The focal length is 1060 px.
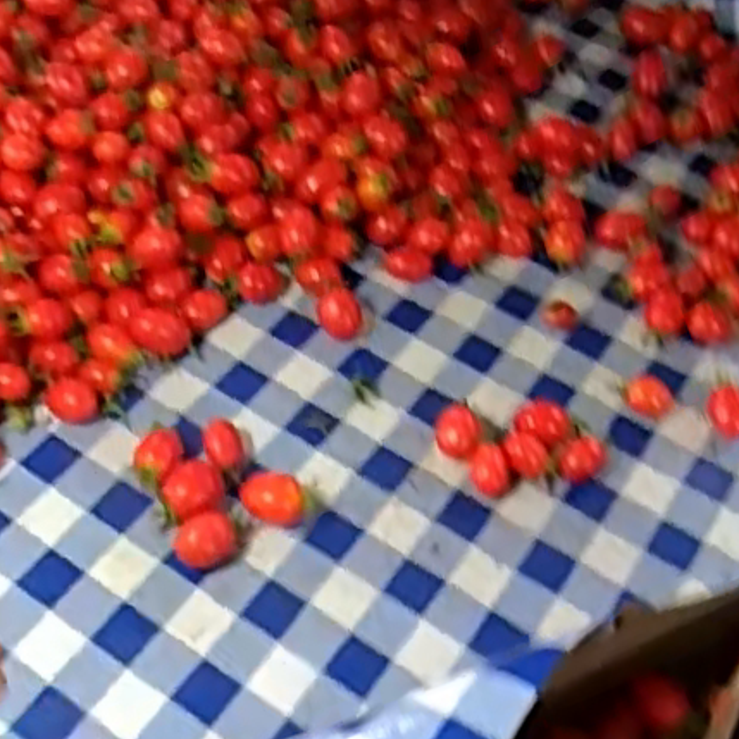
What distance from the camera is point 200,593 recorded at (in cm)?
52.8

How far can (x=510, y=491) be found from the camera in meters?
0.570

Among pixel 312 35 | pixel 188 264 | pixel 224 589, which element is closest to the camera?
pixel 224 589

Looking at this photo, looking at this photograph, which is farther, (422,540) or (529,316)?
(529,316)

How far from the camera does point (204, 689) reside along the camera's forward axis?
0.507m

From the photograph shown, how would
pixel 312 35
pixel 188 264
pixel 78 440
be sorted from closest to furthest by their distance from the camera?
pixel 78 440, pixel 188 264, pixel 312 35

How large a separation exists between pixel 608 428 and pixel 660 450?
0.100ft

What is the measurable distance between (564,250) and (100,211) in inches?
11.50

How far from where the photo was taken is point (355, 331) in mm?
634

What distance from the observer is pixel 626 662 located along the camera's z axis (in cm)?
47.0

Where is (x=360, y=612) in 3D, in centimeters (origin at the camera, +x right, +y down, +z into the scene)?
(-0.4, 11.8, 52.6)

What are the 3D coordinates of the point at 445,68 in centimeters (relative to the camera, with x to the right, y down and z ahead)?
(5.3, -21.0, 72.8)

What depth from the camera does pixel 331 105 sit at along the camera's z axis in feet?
2.287

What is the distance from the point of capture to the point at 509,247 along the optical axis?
677 millimetres

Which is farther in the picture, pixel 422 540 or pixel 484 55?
pixel 484 55

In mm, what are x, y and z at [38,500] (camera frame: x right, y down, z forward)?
(-171, 67, 559)

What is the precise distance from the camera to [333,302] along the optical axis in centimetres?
62.0

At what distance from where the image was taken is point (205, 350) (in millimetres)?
623

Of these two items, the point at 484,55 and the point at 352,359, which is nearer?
the point at 352,359

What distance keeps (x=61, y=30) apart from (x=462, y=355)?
0.355 meters

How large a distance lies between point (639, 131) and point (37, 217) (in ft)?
1.362

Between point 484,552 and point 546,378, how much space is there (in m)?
0.125

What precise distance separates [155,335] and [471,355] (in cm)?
18.4
